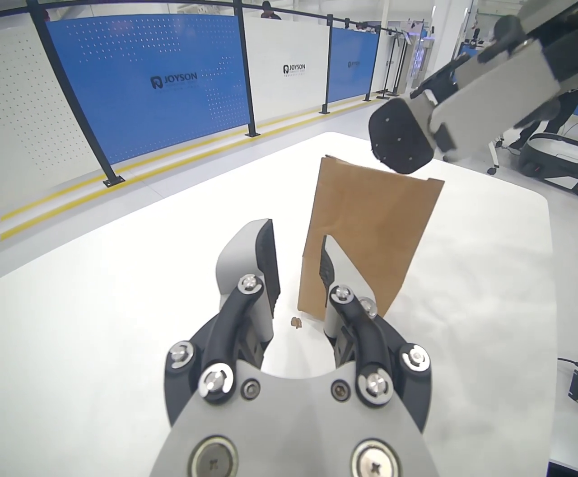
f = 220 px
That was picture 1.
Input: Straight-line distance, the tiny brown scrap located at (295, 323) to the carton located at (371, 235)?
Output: About 5.2 inches.
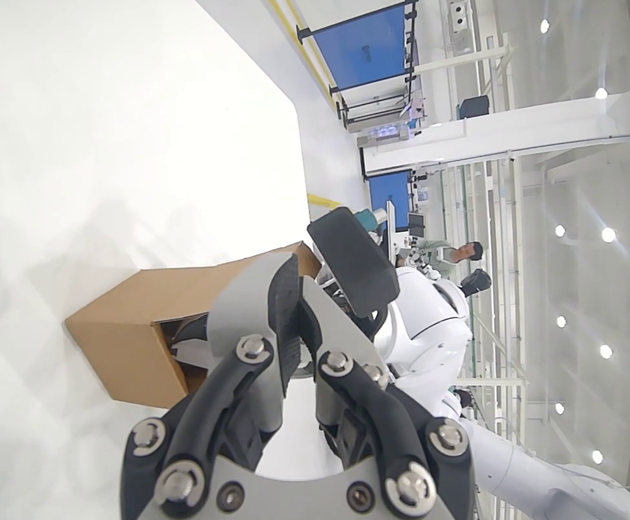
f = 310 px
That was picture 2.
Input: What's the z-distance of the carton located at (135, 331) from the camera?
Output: Somewhere near 7.3 inches.
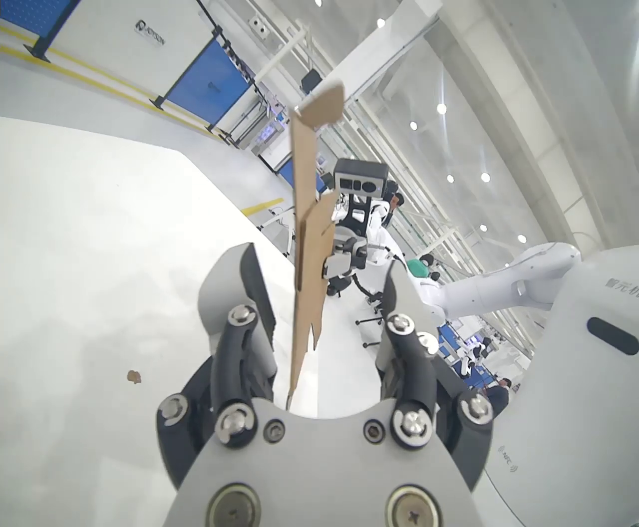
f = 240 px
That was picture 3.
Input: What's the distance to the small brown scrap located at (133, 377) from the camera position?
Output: I'd estimate 8.2 inches.
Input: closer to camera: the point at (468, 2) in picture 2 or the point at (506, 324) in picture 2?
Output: The point at (468, 2) in picture 2, I think.
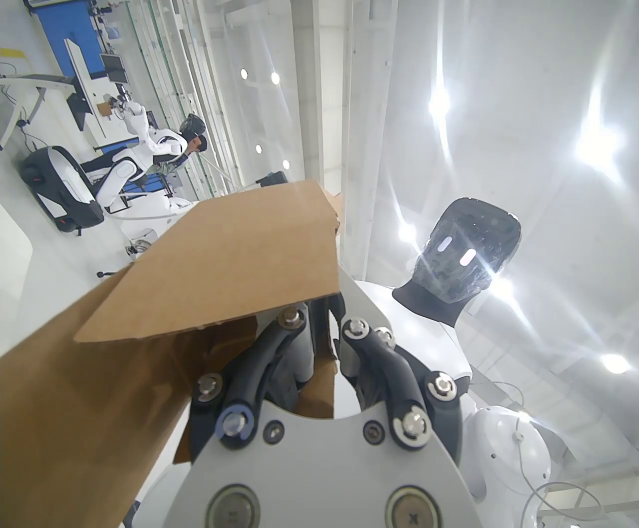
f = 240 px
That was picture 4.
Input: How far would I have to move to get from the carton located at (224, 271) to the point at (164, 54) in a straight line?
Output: Somewhere around 266.5 inches.
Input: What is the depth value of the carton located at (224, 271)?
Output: 3.6 inches, roughly.
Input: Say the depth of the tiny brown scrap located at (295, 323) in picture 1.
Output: Somewhere near 9.1 inches.
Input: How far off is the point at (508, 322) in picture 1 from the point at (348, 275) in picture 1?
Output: The distance is about 10.4 inches.
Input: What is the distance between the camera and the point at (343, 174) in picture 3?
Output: The camera is 11.4 inches from the point at (343, 174) in picture 3.
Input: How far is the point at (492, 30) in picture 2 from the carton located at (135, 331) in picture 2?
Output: About 257.1 inches apart.
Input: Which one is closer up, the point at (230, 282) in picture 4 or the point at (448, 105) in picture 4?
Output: The closer one is the point at (230, 282) in picture 4.
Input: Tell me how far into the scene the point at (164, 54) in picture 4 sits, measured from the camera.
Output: The depth is 173.1 inches.
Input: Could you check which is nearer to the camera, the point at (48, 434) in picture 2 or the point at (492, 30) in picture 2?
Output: The point at (48, 434) in picture 2 is in front.
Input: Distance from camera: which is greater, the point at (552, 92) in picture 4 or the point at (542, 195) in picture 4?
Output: The point at (542, 195) in picture 4 is farther.
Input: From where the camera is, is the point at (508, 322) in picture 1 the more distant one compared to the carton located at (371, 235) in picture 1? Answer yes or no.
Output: yes
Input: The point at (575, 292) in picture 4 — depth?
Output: Looks like 118.6 inches.
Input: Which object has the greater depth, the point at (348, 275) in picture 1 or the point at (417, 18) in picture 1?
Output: It's the point at (417, 18) in picture 1.
